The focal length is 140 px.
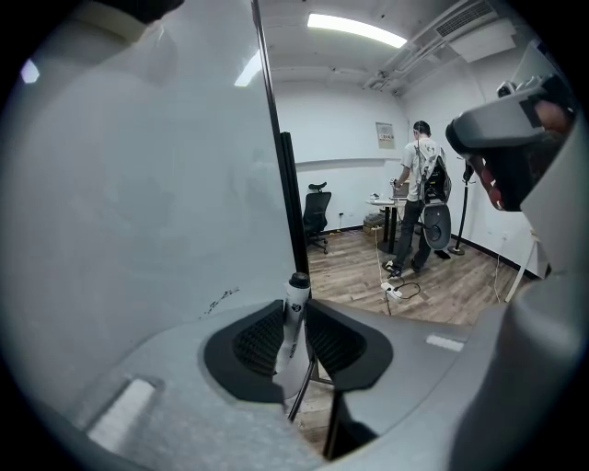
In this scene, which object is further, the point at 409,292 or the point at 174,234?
the point at 409,292

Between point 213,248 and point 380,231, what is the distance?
296.0cm

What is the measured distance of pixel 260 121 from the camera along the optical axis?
16.4 centimetres

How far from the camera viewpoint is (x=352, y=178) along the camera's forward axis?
252.7cm

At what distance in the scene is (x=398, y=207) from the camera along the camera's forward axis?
5.265 ft

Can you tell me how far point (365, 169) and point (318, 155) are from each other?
39.92 inches

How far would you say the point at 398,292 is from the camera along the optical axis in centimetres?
121.3

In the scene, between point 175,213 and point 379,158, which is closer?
point 175,213

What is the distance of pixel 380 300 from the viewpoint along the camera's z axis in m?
1.210

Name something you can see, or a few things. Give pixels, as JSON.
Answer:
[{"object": "white marker", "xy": [295, 316]}]

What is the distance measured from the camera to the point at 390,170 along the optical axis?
2501 millimetres

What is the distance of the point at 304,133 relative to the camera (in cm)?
218.1

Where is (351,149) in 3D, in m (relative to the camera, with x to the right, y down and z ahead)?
(1.092, -1.637, 2.330)

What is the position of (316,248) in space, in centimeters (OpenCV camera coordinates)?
(37.4, 26.2, 238.2)

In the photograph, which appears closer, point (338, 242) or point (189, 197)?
point (189, 197)

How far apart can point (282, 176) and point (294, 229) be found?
9.9cm

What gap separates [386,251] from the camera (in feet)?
6.340

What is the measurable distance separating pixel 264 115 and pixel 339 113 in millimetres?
2981
